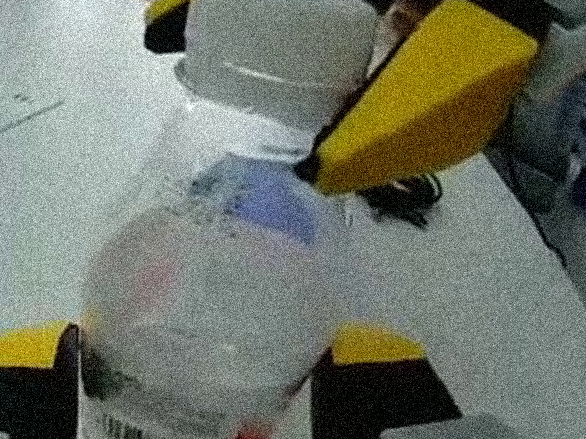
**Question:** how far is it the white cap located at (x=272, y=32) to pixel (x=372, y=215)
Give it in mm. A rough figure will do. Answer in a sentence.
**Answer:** I get 346 millimeters.

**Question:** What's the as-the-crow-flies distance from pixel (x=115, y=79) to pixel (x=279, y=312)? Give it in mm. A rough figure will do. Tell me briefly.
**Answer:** About 524 millimeters, straight-line.

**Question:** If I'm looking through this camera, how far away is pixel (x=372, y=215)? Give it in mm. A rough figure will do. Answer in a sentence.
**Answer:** It's about 401 millimeters away.

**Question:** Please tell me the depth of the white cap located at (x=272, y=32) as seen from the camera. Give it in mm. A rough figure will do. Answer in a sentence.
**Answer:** It's 63 millimeters away.

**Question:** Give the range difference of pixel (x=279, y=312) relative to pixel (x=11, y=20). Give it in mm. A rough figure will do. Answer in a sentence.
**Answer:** That's about -572 millimeters.

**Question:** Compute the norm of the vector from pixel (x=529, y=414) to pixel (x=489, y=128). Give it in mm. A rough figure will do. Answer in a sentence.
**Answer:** I'd say 235 millimeters.

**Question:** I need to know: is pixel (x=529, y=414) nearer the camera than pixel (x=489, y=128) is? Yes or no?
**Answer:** no

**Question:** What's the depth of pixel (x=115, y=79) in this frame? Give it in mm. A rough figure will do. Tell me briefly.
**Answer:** Estimated at 515 millimeters.

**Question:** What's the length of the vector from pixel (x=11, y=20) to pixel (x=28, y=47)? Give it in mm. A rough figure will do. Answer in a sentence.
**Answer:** I'd say 218 millimeters.

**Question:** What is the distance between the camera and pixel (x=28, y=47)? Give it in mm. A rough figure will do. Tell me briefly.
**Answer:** 533 millimeters, roughly.

